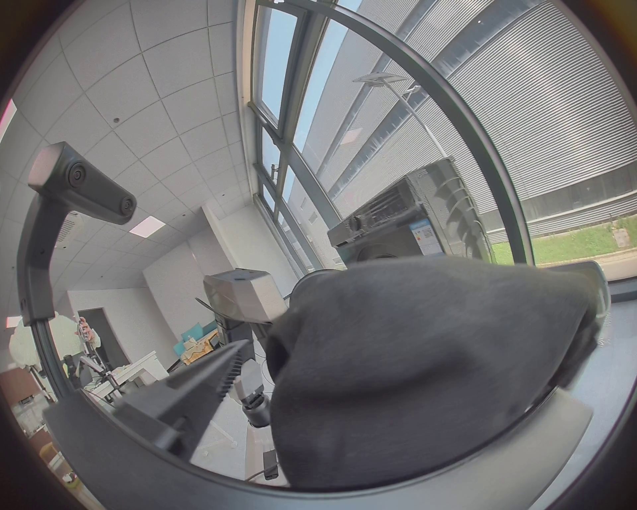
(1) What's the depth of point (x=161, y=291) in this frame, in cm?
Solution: About 380.3 cm from the camera.
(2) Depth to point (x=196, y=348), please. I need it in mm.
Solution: That's 2749 mm.
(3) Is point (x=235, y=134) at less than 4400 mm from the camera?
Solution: Yes.
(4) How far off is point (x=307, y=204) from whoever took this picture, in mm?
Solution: Roughly 2466 mm from the viewpoint.
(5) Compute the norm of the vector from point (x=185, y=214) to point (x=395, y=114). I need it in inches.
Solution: That's roughly 166.0 in.
